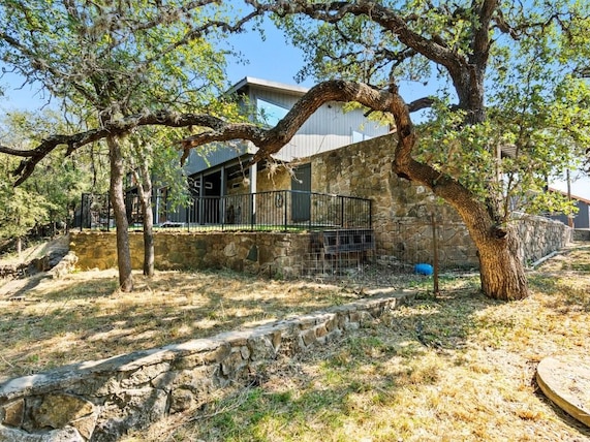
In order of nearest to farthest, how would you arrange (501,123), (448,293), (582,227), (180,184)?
1. (501,123)
2. (448,293)
3. (180,184)
4. (582,227)

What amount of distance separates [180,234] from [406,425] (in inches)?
273

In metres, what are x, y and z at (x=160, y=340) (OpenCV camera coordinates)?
(-1.35, 1.20, 3.11)

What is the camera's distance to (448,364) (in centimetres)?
293

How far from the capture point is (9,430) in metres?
1.76

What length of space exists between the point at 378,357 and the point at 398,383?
0.49 m

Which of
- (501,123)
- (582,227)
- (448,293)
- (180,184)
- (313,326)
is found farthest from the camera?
(582,227)

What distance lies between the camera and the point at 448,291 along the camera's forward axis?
509 cm

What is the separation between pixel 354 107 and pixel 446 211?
3596 millimetres

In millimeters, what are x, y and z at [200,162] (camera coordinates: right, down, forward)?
(-4242, -2644, 13890)

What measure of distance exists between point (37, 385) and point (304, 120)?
3453 mm

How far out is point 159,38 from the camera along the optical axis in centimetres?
528

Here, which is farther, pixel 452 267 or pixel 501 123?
pixel 452 267

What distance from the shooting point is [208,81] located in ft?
20.6

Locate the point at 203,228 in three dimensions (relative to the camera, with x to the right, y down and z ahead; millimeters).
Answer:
(-2595, 217, 8688)

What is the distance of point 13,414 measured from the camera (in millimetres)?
1782

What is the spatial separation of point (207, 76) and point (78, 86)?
2.53 metres

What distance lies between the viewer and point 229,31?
4285 millimetres

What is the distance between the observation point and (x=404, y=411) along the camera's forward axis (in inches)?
88.5

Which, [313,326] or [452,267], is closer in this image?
[313,326]

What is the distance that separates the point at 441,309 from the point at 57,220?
690 inches

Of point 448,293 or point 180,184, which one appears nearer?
point 448,293

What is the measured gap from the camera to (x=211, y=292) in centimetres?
526
